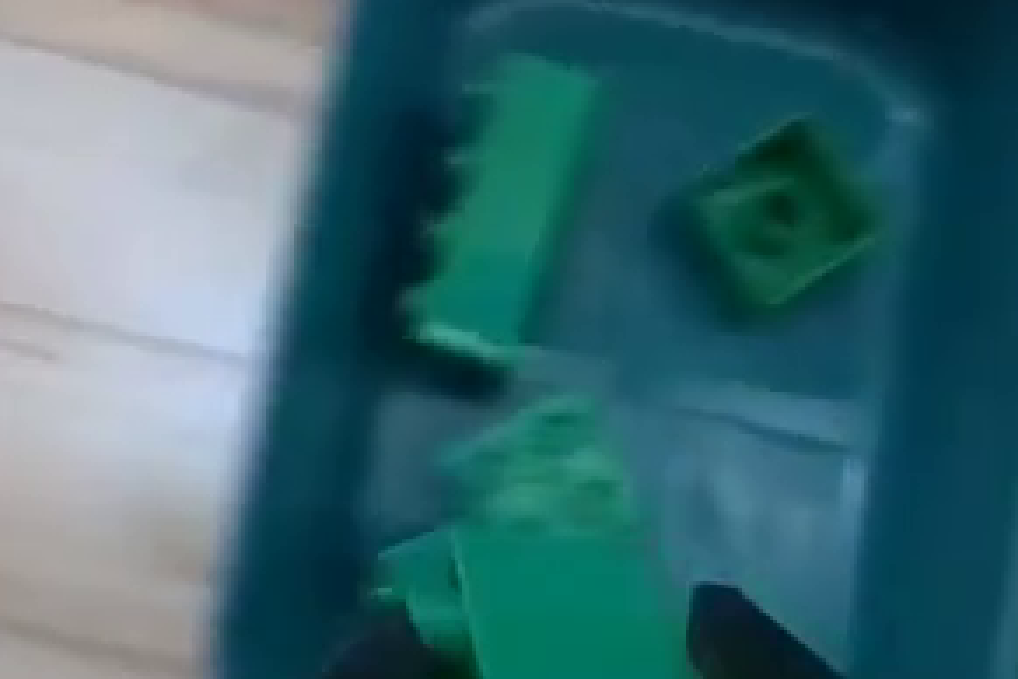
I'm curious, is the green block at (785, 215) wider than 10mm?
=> Yes
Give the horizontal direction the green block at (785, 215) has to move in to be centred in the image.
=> left
